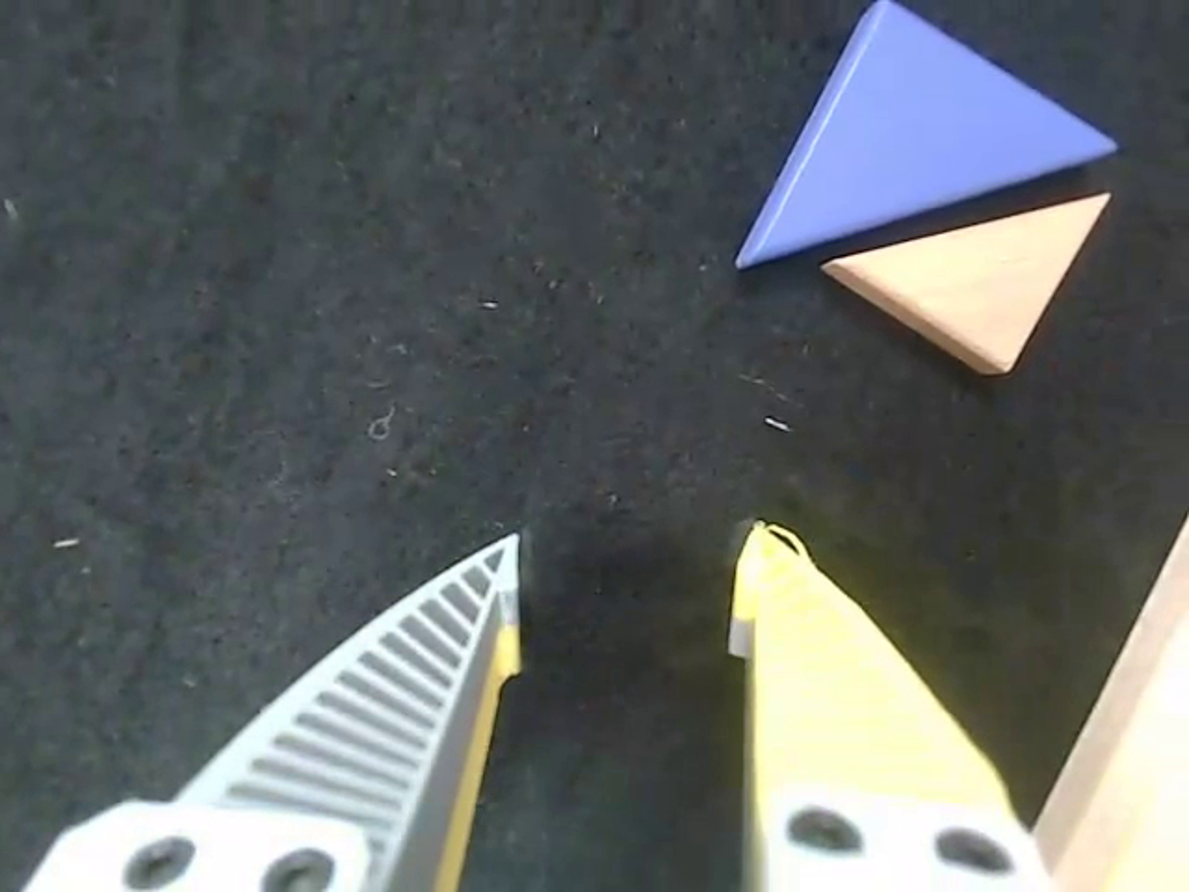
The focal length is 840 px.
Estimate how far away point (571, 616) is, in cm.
14.2
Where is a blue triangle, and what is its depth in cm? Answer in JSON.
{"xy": [920, 129], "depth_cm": 13.8}
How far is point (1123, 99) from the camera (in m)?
0.147
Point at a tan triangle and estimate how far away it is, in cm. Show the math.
Pixel: (976, 277)
Edge pixels: (964, 226), (1001, 374)
Apparent size = √((1001 − 964)² + (374 − 226)²) = 153 px
True size ≈ 2.5 cm
Distance = focal length × true size / apparent size = 840 × 2.5 / 153 = 13.7 cm
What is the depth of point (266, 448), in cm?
13.6
